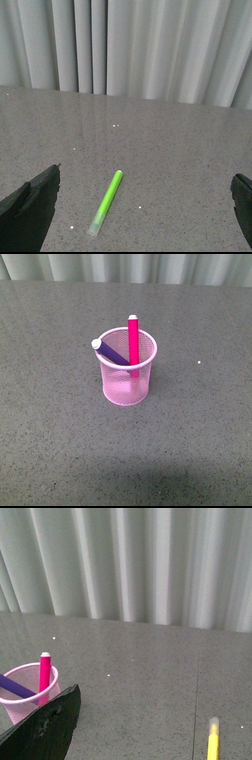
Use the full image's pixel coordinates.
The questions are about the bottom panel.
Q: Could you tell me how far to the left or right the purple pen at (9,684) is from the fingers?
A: Just about 8 in left.
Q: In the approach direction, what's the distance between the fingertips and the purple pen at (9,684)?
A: Around 7 in to go.
